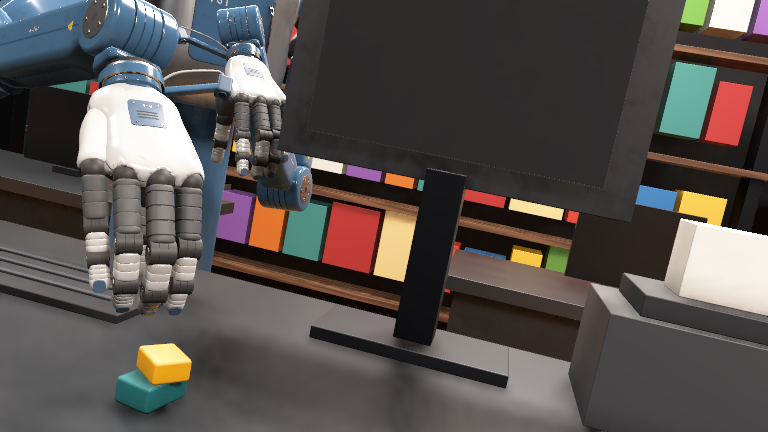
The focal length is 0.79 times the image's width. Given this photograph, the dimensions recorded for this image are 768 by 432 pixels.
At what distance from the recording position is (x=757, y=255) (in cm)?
79.6

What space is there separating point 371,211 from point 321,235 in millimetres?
301

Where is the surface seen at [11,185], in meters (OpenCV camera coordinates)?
(-1.374, -0.112, 2.264)

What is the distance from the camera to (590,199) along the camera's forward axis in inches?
34.60

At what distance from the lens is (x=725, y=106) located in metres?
2.803

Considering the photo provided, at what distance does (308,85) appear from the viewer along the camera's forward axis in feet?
3.105

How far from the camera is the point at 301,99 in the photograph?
951mm

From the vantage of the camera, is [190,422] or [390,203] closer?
[190,422]

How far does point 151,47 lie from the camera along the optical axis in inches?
26.39

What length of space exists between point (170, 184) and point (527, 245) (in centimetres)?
359.3

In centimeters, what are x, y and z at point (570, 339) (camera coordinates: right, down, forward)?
(62.6, 41.4, 206.0)

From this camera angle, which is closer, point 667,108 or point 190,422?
point 190,422

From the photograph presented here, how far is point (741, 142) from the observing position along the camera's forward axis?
12.053ft

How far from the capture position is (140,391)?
61.5cm

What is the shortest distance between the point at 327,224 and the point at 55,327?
251.5 cm

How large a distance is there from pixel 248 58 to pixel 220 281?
0.415 metres

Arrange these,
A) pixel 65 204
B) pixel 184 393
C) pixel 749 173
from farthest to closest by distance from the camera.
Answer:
1. pixel 749 173
2. pixel 65 204
3. pixel 184 393

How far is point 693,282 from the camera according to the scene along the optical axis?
814 millimetres

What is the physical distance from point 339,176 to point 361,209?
3.426 ft

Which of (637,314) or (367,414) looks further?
(637,314)

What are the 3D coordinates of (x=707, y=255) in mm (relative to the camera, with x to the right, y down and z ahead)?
(426, 52, 808)

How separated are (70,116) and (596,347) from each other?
244.5 cm

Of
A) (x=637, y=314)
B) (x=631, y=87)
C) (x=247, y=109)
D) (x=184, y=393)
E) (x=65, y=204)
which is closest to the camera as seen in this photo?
(x=184, y=393)
